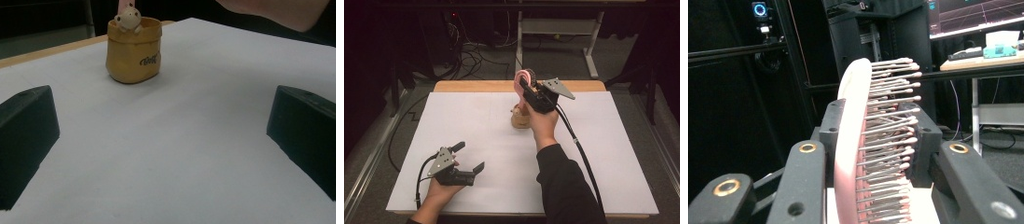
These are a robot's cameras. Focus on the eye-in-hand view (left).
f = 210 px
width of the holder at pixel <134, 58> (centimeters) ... 7
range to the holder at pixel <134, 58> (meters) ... 0.29
